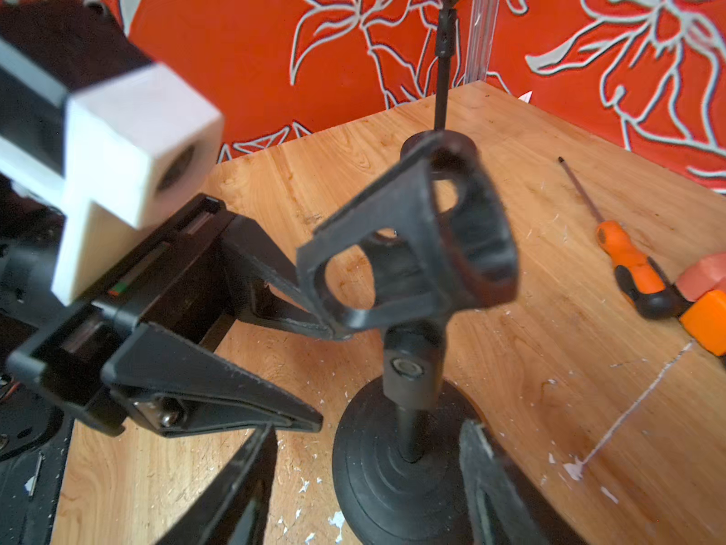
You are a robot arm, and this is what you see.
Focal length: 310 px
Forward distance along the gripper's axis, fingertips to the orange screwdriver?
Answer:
Approx. 16.3 cm
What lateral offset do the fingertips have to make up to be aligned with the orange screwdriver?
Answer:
Right: 23.4 cm
